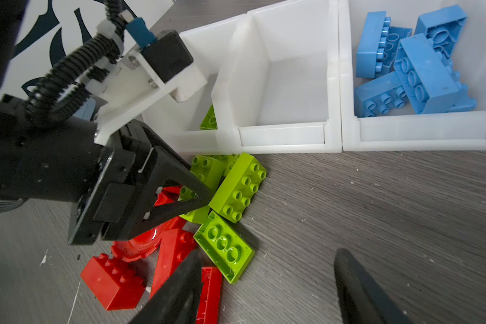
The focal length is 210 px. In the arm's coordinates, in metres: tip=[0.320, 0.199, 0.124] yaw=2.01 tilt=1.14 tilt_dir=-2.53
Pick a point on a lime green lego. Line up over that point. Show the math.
Lime green lego: pixel (227, 250)
Spot straight below the gripper: (314, 280)
Gap right in the picture ≈ -0.078 m
Gap up in the picture ≈ 0.025 m
Picture right, in the arm's axes = (cos(yaw), sin(yaw)) = (cos(2.01), sin(2.01)) = (-0.425, 0.905)
Picture up, in the arm's axes = (-sin(yaw), cos(yaw)) = (-0.905, -0.425)
Move = gap right × picture right + gap up × picture up = -0.078 × (-0.425, 0.905) + 0.025 × (-0.905, -0.425) = (0.011, -0.081) m
Target = tip + move = (0.320, 0.199) + (0.011, -0.081) = (0.331, 0.118) m
Distance to move = √(0.011² + (-0.081)²) = 0.082 m
Lined up before the move (within 0.02 m)? 0.082 ≥ 0.02, so no
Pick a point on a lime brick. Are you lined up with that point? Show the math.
Lime brick: pixel (206, 166)
Spot straight below the gripper: (314, 280)
Gap right in the picture ≈ -0.095 m
Gap up in the picture ≈ 0.097 m
Picture right, in the arm's axes = (cos(yaw), sin(yaw)) = (cos(2.01), sin(2.01)) = (-0.425, 0.905)
Picture up, in the arm's axes = (-sin(yaw), cos(yaw)) = (-0.905, -0.425)
Move = gap right × picture right + gap up × picture up = -0.095 × (-0.425, 0.905) + 0.097 × (-0.905, -0.425) = (-0.047, -0.127) m
Target = tip + move = (0.320, 0.199) + (-0.047, -0.127) = (0.273, 0.072) m
Distance to move = √((-0.047)² + (-0.127)²) = 0.135 m
Lined up (within 0.02 m)? 0.135 ≥ 0.02, so no
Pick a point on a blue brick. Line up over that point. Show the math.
Blue brick: pixel (375, 31)
Spot straight below the gripper: (314, 280)
Gap right in the picture ≈ 0.103 m
Gap up in the picture ≈ 0.196 m
Picture right, in the arm's axes = (cos(yaw), sin(yaw)) = (cos(2.01), sin(2.01)) = (-0.425, 0.905)
Picture up, in the arm's axes = (-sin(yaw), cos(yaw)) = (-0.905, -0.425)
Move = gap right × picture right + gap up × picture up = 0.103 × (-0.425, 0.905) + 0.196 × (-0.905, -0.425) = (-0.221, 0.010) m
Target = tip + move = (0.320, 0.199) + (-0.221, 0.010) = (0.099, 0.209) m
Distance to move = √((-0.221)² + 0.010²) = 0.221 m
Lined up before the move (within 0.02 m)? 0.221 ≥ 0.02, so no
